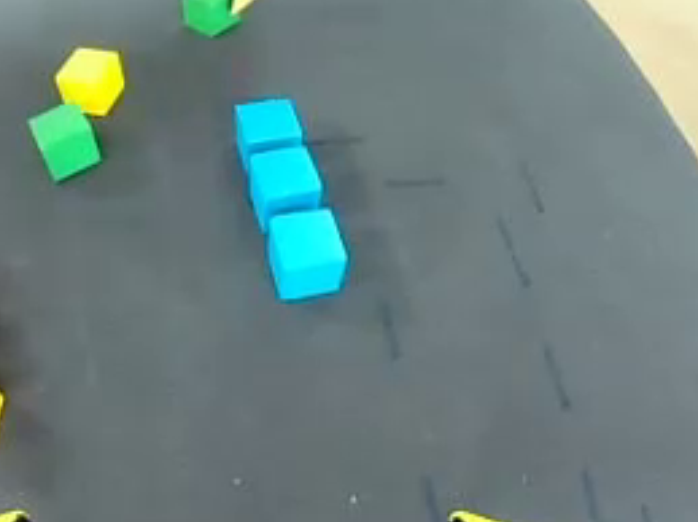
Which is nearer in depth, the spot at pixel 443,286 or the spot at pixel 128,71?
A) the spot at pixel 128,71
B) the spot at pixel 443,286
B) the spot at pixel 443,286
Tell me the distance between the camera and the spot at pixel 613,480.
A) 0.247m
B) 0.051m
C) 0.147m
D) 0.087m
A) 0.247m
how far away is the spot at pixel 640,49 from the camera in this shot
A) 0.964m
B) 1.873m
B) 1.873m
